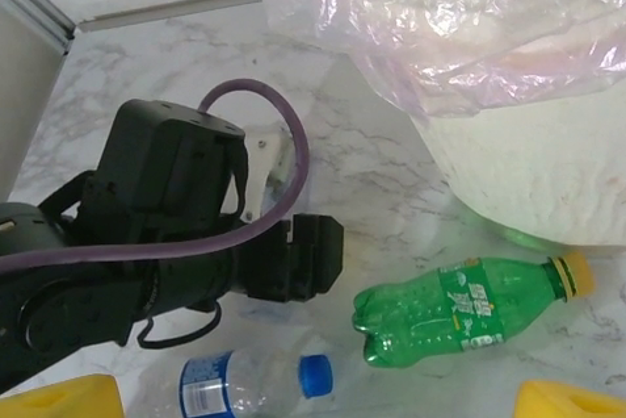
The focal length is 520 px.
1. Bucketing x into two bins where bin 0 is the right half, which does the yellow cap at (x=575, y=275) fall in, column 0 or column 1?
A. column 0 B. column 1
A
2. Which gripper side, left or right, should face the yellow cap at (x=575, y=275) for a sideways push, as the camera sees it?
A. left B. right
B
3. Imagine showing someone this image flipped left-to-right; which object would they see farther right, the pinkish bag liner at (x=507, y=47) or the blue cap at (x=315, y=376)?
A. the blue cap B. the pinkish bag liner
A
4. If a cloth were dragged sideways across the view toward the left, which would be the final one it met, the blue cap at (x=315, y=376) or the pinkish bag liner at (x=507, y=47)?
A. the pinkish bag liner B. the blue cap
B
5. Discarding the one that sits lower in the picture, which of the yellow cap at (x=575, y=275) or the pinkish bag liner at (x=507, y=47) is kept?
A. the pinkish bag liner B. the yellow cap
A
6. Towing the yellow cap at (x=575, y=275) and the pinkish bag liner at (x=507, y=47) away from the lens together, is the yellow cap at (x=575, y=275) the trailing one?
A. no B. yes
A
